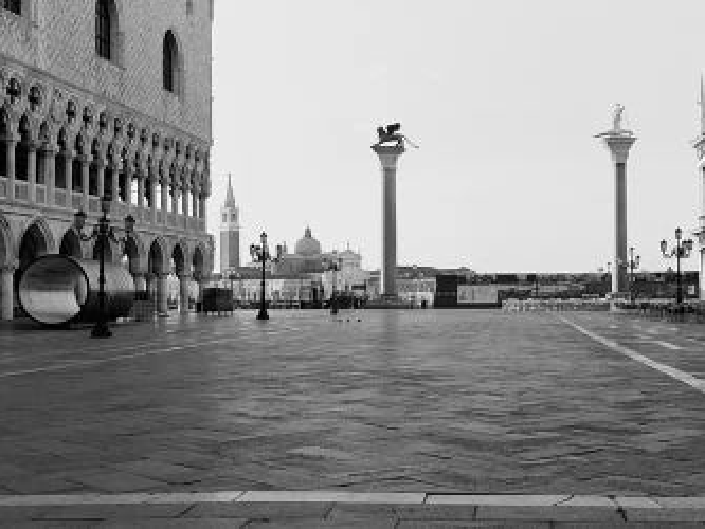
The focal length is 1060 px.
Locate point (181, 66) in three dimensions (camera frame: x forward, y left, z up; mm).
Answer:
(56863, 8827, 10332)

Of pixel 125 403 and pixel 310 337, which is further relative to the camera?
pixel 310 337

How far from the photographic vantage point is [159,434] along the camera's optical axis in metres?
8.00

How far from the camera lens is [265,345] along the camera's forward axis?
71.8ft

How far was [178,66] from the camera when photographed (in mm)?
56877

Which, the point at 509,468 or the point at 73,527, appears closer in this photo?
the point at 73,527

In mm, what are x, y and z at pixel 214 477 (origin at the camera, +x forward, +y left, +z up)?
(6147, 768, -1206)

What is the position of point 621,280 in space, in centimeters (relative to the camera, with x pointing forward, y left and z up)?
(7288, -1889, -113)

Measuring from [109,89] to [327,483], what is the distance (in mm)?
44896

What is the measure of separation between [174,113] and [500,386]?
47172 millimetres

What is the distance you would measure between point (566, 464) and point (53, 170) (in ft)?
133

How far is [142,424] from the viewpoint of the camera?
8.68 metres

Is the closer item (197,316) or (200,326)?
(200,326)

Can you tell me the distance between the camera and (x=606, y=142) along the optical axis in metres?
76.1

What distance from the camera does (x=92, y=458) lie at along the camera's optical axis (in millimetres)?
6950

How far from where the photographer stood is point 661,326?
105 ft

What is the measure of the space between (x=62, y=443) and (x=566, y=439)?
11.5 feet

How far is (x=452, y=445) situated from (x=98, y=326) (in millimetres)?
20246

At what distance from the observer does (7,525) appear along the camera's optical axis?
5.05 metres

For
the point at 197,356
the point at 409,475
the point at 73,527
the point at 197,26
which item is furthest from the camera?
the point at 197,26

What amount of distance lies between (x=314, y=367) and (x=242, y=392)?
3.91m

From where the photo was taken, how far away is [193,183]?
59635mm

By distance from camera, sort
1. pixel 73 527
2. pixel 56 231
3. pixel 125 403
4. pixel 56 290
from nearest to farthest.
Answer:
pixel 73 527
pixel 125 403
pixel 56 290
pixel 56 231
